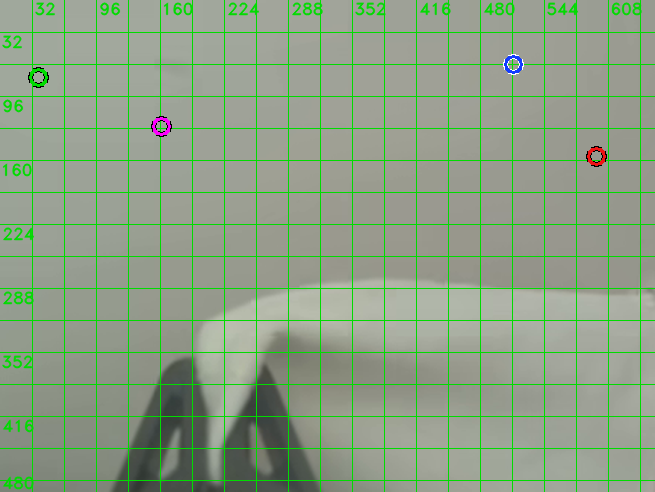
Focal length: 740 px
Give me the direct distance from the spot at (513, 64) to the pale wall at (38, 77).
Close to 20.3 centimetres.
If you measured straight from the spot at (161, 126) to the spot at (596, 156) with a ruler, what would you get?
~19.5 centimetres
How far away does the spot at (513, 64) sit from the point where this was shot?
I'd say 33.2 centimetres.
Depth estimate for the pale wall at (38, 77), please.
31.8 centimetres, roughly.
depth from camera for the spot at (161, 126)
It's roughly 33.1 centimetres from the lens.
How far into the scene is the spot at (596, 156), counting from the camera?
The camera is 35.1 centimetres from the spot at (596, 156).
